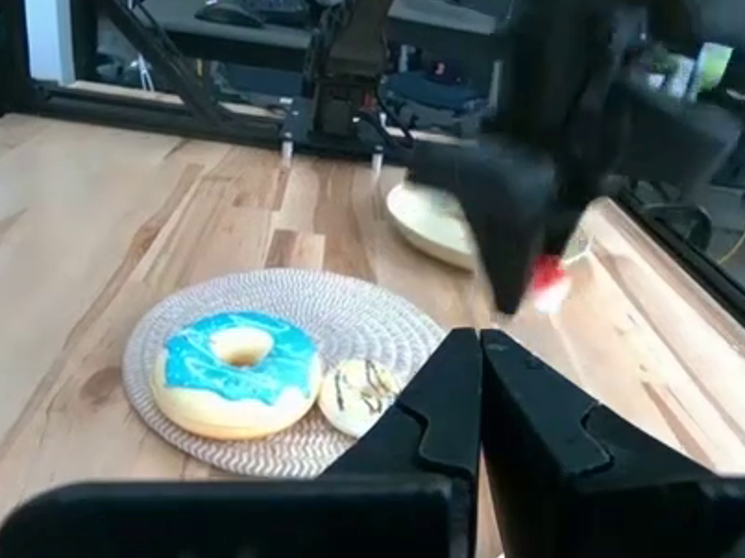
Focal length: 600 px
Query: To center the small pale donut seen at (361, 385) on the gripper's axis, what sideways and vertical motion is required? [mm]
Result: In the gripper's frame, pointing the fingers straight at the small pale donut seen at (361, 385) calls for a shift of 47mm to the left and 136mm down.
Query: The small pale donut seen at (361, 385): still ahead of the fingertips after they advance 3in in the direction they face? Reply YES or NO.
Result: YES
